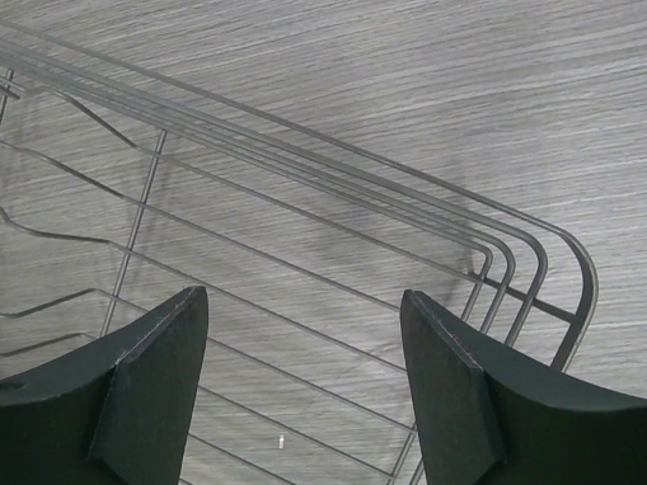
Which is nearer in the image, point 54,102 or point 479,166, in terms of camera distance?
point 479,166

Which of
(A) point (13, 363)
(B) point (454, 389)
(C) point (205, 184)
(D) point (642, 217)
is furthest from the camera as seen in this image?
(A) point (13, 363)

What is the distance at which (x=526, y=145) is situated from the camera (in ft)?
0.875

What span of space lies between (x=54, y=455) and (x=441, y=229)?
9.51 inches

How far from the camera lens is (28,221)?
1.071 ft

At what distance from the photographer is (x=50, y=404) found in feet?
0.197

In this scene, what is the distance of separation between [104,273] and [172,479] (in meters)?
0.236

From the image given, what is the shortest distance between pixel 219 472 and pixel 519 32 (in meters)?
0.317

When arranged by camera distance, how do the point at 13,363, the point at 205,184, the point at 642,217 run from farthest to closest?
the point at 13,363
the point at 205,184
the point at 642,217

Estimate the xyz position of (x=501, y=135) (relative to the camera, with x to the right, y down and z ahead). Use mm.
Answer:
(95, -58, 269)

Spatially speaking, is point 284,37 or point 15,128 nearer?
point 284,37

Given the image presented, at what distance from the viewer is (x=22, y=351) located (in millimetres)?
338

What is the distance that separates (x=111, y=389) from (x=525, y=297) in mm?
244

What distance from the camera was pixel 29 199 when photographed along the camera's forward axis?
32.4cm

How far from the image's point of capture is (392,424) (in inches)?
11.64

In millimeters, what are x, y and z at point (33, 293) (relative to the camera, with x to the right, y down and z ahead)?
(-197, 35, 332)

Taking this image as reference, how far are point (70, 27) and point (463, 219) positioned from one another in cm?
26.8

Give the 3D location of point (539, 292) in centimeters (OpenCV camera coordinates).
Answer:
(11.8, 2.7, 27.4)

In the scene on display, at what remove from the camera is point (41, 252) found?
32.7cm

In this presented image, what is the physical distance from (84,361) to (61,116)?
11.02 inches

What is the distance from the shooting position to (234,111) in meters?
0.293

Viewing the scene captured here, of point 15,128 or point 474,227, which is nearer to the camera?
point 474,227

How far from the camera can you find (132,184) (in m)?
0.310
